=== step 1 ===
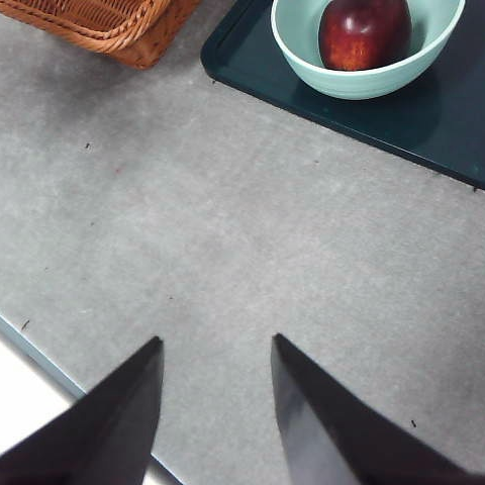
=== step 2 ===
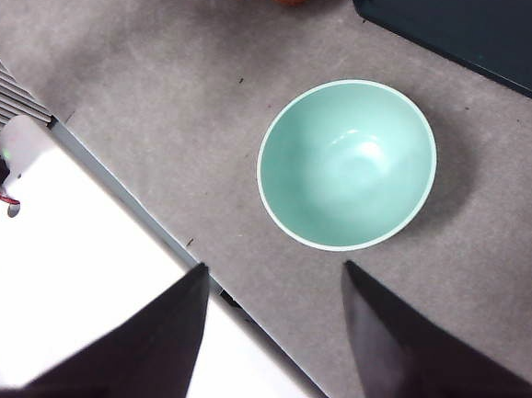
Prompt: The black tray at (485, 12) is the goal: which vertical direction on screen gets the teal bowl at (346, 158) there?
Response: up

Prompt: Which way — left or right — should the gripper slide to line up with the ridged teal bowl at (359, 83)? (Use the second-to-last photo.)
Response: right

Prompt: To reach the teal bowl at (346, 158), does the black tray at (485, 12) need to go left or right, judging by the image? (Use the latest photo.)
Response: left

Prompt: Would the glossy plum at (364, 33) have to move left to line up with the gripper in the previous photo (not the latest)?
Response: yes

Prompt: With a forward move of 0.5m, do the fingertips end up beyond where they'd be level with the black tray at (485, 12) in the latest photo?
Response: yes

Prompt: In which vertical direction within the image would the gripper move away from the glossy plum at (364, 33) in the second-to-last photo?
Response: down

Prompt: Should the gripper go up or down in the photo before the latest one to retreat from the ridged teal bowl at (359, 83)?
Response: down

